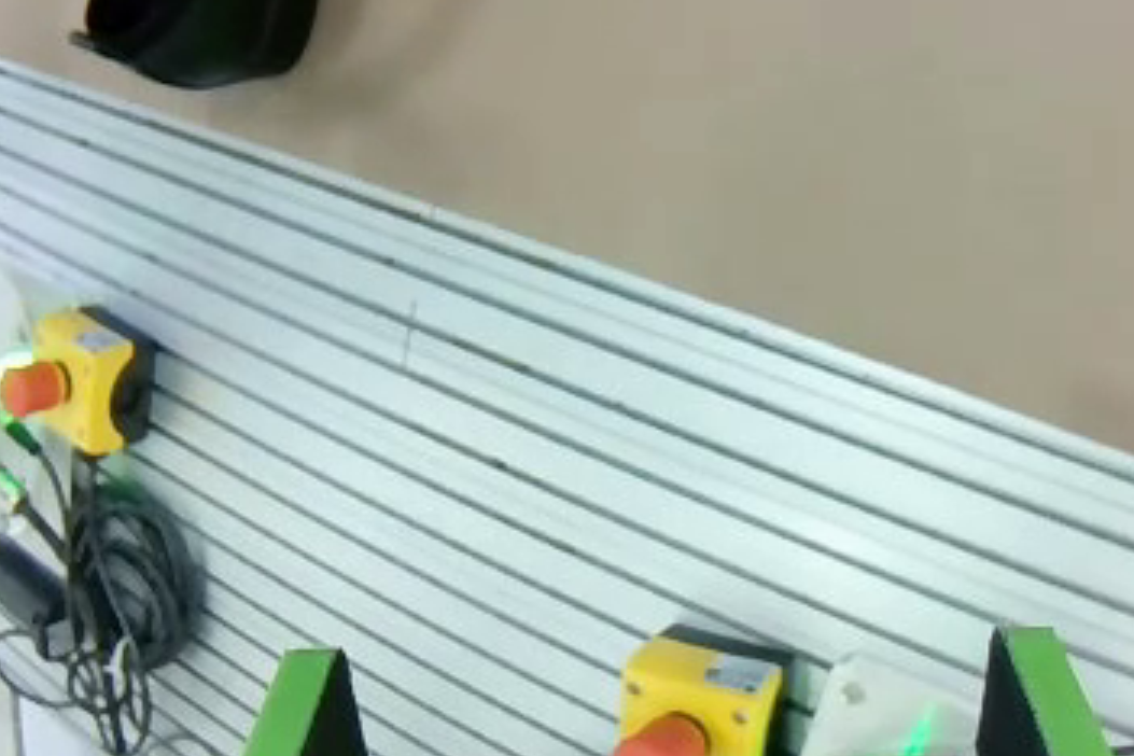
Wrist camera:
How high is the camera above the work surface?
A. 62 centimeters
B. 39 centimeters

B

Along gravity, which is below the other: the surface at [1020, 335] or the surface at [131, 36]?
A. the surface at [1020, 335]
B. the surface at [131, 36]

A

